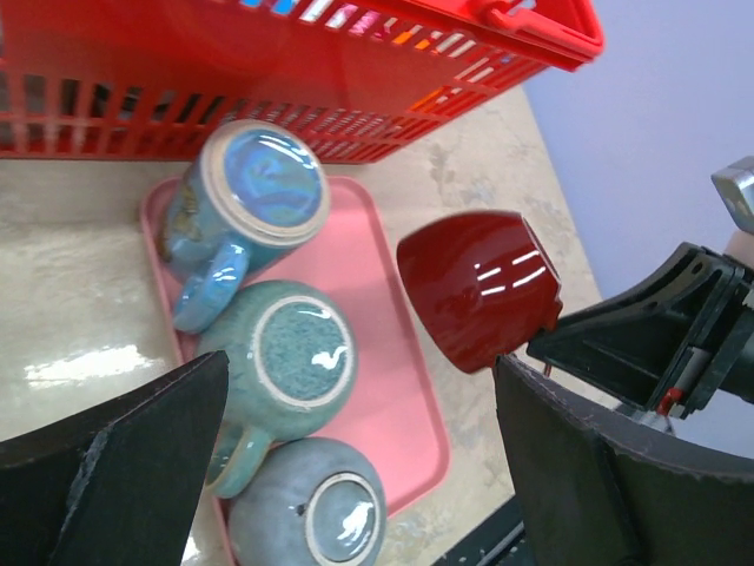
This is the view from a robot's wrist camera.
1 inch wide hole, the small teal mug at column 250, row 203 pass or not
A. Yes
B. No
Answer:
B
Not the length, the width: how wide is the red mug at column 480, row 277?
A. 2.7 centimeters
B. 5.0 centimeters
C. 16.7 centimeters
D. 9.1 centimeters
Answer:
D
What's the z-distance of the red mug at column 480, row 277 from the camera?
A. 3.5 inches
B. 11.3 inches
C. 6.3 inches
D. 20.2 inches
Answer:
B
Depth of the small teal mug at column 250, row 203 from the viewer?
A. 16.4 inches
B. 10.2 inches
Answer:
B
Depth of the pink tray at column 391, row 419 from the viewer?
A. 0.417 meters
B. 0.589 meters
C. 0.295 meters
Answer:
A
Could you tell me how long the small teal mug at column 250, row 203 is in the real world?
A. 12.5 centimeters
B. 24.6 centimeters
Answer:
A
